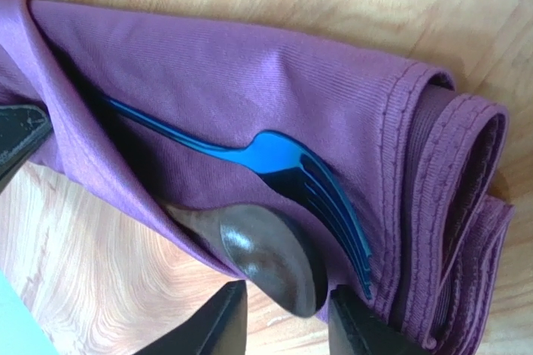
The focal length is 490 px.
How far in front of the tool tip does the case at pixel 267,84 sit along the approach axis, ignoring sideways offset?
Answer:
Approximately 2.6 cm.
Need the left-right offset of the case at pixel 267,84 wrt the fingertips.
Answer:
Left 0.5 cm.
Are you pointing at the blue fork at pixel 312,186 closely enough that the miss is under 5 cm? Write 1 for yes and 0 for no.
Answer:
1
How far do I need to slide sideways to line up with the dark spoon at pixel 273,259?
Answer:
Left 0.4 cm.
